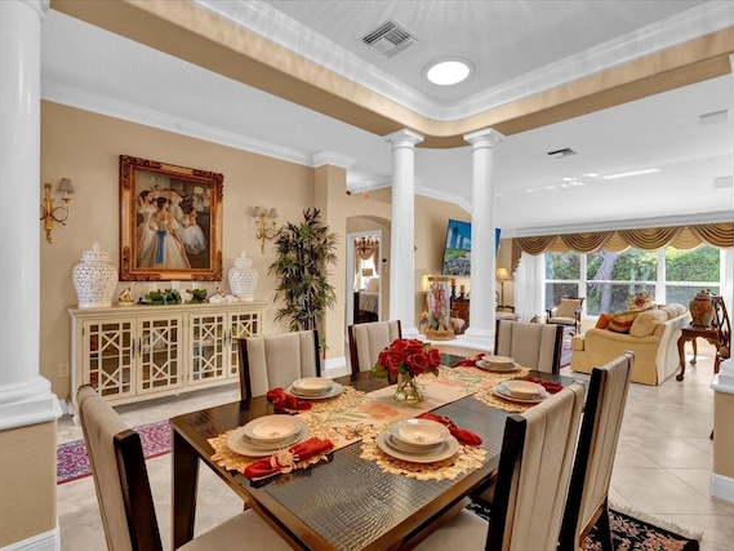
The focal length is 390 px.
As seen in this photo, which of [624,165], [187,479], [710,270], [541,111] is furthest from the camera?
[710,270]

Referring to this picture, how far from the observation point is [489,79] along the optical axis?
2957 millimetres

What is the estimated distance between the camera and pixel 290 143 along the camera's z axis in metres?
4.54

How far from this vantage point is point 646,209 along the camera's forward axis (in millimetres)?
7221

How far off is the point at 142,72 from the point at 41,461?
2683mm

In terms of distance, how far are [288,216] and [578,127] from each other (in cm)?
332

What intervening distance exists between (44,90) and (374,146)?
301 centimetres

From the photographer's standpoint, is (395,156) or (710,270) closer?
(395,156)

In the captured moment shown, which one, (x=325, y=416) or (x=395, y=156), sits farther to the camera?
(x=395, y=156)

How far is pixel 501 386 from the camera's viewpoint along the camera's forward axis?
1774mm

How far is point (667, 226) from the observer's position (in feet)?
25.4

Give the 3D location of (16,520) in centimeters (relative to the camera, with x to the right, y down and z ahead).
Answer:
(-151, 106, 172)

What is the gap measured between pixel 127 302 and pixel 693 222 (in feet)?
31.1

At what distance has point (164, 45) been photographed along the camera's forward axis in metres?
2.20

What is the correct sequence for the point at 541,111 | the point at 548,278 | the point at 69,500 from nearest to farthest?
the point at 69,500 < the point at 541,111 < the point at 548,278

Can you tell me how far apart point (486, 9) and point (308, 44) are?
1.10 meters

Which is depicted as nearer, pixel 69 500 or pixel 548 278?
pixel 69 500

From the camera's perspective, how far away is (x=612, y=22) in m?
2.25

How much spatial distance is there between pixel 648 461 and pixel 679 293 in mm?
7056

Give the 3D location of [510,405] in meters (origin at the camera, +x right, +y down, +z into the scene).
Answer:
(0.61, 0.55, 1.64)

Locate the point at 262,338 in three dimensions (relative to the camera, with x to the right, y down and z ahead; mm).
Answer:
(-526, 319, 1980)

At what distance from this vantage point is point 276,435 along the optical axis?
4.14 ft

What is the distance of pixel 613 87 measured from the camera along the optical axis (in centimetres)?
248
